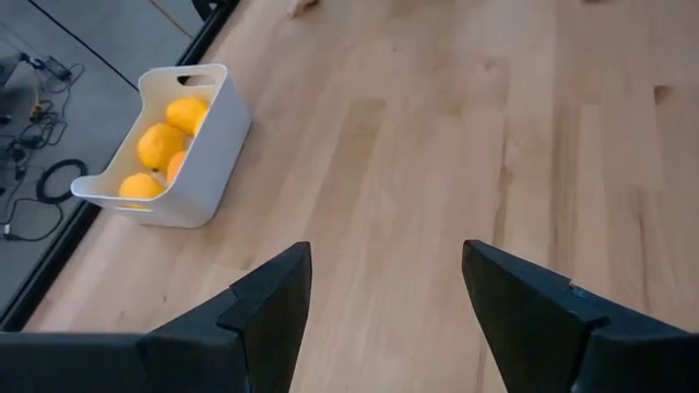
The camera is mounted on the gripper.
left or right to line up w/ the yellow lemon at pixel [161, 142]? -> left
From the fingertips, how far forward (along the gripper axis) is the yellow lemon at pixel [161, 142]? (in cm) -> 34.7
